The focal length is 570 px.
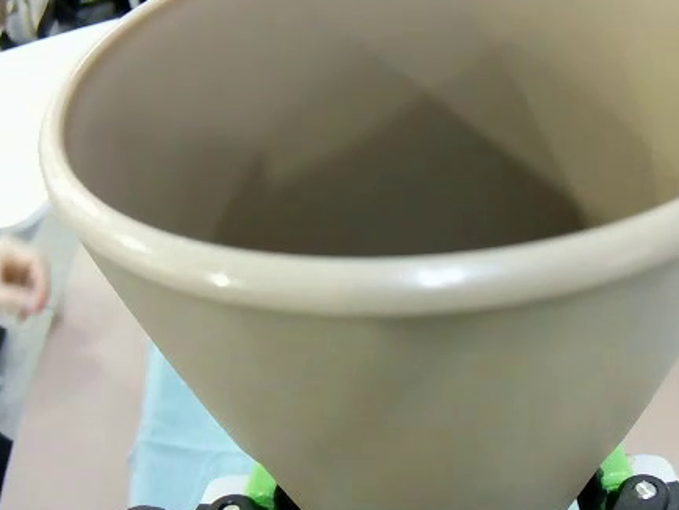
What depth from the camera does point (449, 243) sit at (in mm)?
133

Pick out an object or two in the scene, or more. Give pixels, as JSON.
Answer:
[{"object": "tumbler", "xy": [418, 246]}]

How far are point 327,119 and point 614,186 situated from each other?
61mm

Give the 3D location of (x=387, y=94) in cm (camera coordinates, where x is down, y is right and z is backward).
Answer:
(-3.4, 1.0, -11.8)

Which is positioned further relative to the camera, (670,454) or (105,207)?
(670,454)

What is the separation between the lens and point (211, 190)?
0.108 meters

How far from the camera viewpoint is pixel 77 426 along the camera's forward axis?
440mm

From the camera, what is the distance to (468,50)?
110 millimetres

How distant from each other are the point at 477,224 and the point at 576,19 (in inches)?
2.08

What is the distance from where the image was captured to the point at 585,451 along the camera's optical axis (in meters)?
0.072

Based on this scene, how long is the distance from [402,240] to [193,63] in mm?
63

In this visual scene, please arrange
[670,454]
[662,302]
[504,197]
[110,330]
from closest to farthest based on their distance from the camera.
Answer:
1. [662,302]
2. [504,197]
3. [670,454]
4. [110,330]

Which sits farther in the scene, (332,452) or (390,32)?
(390,32)

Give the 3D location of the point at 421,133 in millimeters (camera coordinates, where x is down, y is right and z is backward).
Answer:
(-27, 18, -122)

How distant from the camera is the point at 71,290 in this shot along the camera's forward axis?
1.814 ft

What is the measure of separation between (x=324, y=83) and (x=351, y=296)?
0.252ft

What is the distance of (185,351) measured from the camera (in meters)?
0.062

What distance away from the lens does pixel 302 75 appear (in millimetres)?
112
